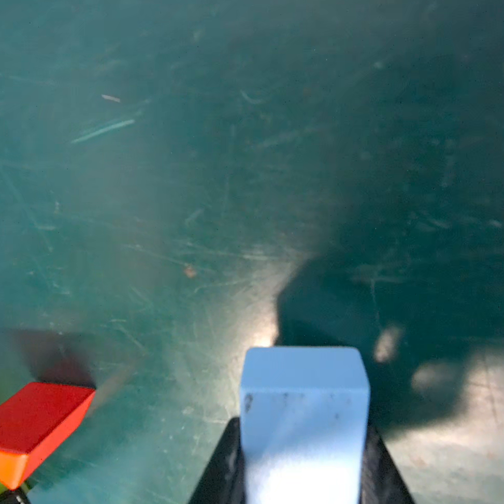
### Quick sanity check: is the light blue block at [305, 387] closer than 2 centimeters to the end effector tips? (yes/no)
No.

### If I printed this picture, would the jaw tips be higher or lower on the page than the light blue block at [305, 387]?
Lower.

